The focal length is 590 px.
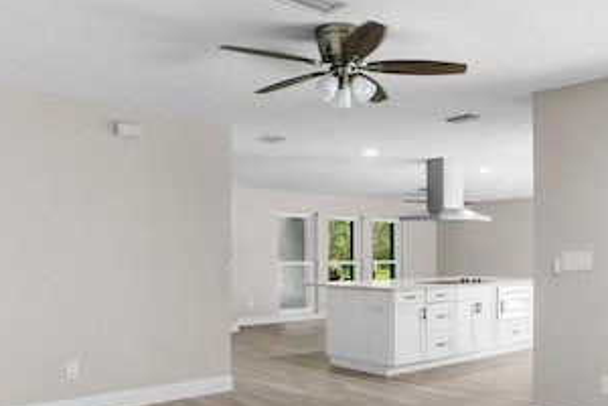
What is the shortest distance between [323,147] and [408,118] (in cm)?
153

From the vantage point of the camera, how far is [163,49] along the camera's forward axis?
3765mm

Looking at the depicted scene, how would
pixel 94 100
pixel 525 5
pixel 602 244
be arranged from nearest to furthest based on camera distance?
pixel 525 5
pixel 602 244
pixel 94 100

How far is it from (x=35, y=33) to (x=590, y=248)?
11.8ft

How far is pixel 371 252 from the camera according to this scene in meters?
12.0

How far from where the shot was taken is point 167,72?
4194 millimetres

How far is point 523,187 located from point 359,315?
4.90 metres

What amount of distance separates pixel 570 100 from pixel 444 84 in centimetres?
89

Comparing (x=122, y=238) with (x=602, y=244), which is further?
(x=122, y=238)

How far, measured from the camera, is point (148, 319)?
203 inches

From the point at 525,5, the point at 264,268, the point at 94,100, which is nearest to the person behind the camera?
the point at 525,5

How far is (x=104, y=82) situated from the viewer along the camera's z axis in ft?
14.8

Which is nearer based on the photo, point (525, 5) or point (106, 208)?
point (525, 5)

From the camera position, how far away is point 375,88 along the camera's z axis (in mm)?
3382

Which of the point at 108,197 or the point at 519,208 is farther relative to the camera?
the point at 519,208

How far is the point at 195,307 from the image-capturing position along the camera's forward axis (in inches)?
213

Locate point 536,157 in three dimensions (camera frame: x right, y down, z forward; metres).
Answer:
(1.70, -0.33, 4.19)

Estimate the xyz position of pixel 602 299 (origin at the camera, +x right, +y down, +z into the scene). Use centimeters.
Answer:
(202, 64, 370)

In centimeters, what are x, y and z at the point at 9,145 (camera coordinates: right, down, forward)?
(-205, -38, 472)

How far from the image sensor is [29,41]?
12.3ft

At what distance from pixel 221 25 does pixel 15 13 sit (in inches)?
39.1

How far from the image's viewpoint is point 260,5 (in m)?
3.02

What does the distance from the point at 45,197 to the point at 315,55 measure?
2.41 m
